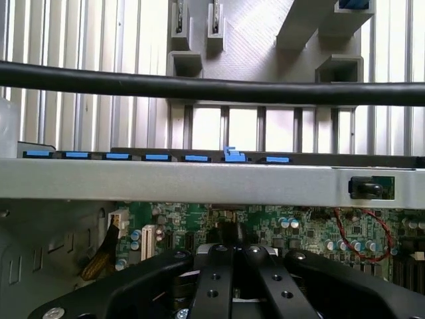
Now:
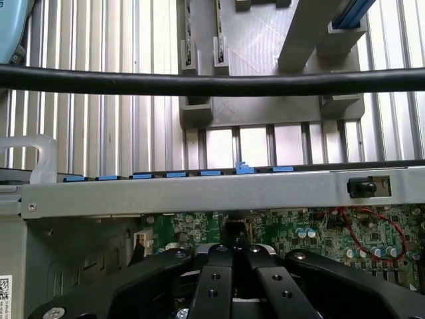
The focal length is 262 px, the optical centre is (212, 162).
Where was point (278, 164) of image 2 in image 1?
[267, 149]
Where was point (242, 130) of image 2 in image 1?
[231, 110]
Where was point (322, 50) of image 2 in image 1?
[324, 30]
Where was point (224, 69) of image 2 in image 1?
[218, 41]
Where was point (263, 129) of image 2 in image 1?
[255, 111]
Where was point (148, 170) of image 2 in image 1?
[127, 146]
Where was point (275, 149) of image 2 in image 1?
[264, 133]
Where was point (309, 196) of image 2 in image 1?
[306, 193]
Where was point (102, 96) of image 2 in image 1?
[80, 60]
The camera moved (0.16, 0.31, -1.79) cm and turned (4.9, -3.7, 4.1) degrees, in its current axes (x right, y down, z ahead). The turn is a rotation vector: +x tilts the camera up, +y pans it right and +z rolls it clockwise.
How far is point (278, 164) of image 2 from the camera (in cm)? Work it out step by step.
In image 1: (267, 149)
Lens distortion: small
Corrected for the turn = (267, 149) rotated by (-4.9, 3.7, -4.1) degrees = (285, 167)
Shift in x = 285 - 278 = 7 px, too small to triangulate
Depth by eye: about 29.6 cm
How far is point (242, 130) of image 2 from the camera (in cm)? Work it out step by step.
In image 1: (231, 110)
Lens distortion: small
Corrected for the turn = (231, 110) rotated by (-4.9, 3.7, -4.1) degrees = (245, 131)
Shift in x = 245 - 242 = 3 px, too small to triangulate
Depth by eye: about 30.5 cm
